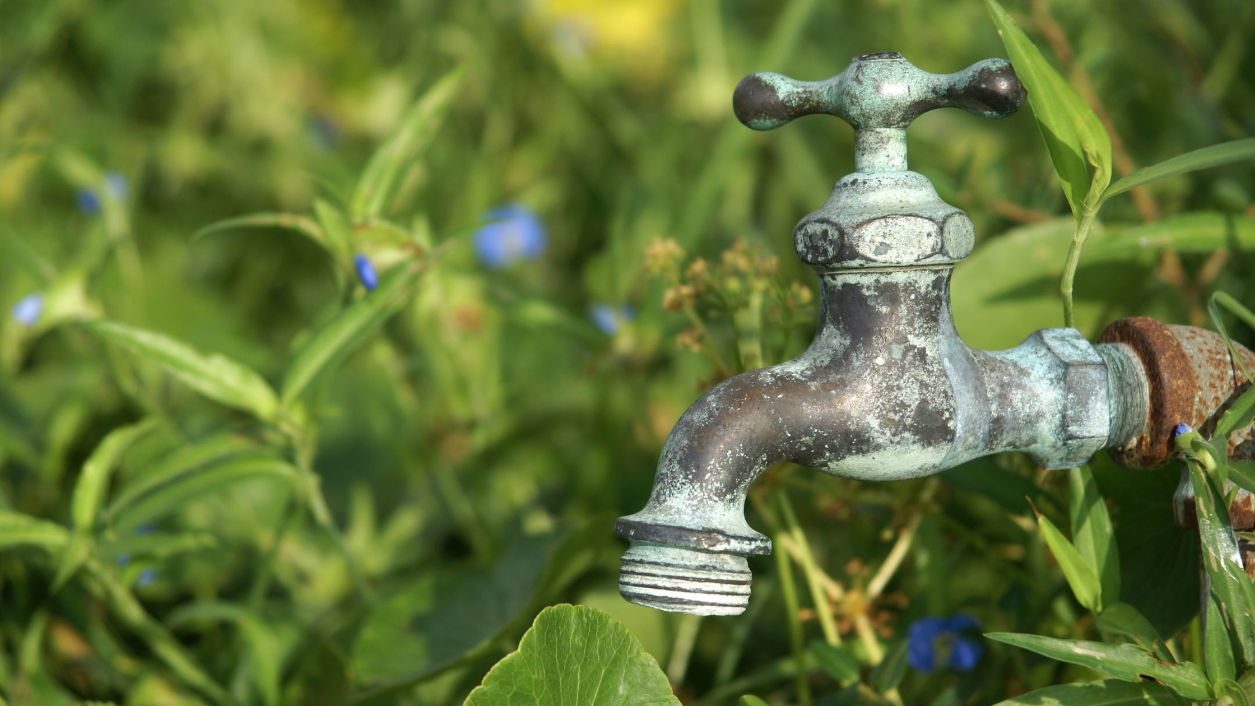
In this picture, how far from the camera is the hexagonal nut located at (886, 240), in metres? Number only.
0.305

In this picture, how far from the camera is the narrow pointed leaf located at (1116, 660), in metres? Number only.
0.296

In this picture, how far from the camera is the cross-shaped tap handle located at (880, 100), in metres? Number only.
0.314

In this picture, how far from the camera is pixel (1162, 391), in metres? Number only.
0.313

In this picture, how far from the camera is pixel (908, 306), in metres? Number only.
0.314

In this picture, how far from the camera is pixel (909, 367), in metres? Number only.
0.312

